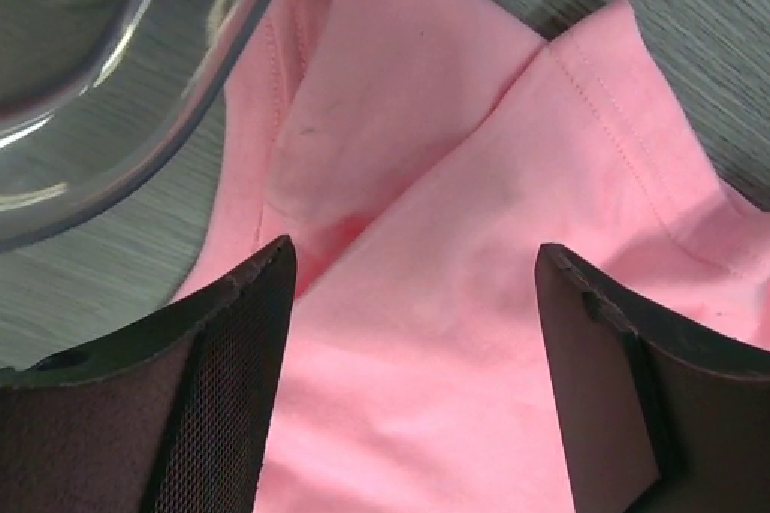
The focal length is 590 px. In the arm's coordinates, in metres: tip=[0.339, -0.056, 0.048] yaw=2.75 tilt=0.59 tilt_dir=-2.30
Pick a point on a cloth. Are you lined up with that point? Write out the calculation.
Cloth: pixel (423, 141)
Going straight down, the gripper lands at: (412, 238)
Error right in the picture ≈ 0.004 m
Error up in the picture ≈ 0.027 m
Picture right, in the arm's axes = (cos(yaw), sin(yaw)) = (cos(2.75), sin(2.75)) = (-0.924, 0.382)
Picture up, in the arm's axes = (-sin(yaw), cos(yaw)) = (-0.382, -0.924)
Move = error right * picture right + error up * picture up = 0.004 * (-0.924, 0.382) + 0.027 * (-0.382, -0.924) = (-0.014, -0.023) m
Target = tip + move = (0.339, -0.056) + (-0.014, -0.023) = (0.325, -0.079) m
Distance to move = sqrt((-0.014)^2 + (-0.023)^2) = 0.027 m
Lined up (within 0.02 m)? 0.027 >= 0.02, so no
